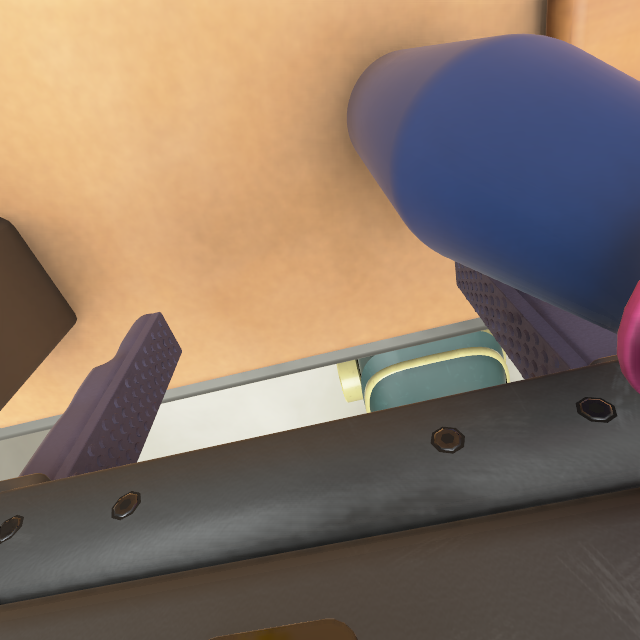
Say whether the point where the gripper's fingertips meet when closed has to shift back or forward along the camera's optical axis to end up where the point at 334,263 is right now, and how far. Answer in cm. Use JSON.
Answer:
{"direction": "forward", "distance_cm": 4.6}

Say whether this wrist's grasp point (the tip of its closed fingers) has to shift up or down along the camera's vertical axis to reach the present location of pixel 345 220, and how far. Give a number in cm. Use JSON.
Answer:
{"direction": "up", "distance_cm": 3.8}

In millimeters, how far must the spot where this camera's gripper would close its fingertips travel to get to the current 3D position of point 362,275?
58

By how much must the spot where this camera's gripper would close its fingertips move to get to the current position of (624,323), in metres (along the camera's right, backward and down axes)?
(0.031, 0.117, 0.009)

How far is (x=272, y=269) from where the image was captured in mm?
198

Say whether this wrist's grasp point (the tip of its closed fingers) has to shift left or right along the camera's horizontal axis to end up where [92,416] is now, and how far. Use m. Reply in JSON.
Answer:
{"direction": "left", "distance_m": 0.056}

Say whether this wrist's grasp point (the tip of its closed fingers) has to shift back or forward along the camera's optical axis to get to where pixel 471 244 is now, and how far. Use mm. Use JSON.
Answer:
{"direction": "back", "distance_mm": 89}

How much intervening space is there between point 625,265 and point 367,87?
11.3cm

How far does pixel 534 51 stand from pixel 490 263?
34mm

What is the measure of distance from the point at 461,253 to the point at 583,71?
0.029 meters

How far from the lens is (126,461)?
0.368ft

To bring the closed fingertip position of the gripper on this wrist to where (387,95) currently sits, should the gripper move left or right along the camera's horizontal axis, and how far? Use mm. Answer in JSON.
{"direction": "right", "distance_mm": 21}

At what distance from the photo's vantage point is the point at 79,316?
0.680ft

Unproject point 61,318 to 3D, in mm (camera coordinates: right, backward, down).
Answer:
(-126, -196, -1)

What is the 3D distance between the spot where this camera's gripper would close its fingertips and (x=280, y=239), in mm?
50

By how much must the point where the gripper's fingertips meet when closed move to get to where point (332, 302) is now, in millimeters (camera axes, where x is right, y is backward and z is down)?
(11, -58, -1)

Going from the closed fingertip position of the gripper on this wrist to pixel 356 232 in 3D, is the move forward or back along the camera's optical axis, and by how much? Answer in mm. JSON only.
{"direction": "forward", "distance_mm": 38}

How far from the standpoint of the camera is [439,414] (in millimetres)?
62

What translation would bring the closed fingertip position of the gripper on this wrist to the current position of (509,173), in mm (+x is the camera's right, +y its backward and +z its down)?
(29, 100, -11)

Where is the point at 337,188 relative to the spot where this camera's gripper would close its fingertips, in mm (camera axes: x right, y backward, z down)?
(12, -26, -50)
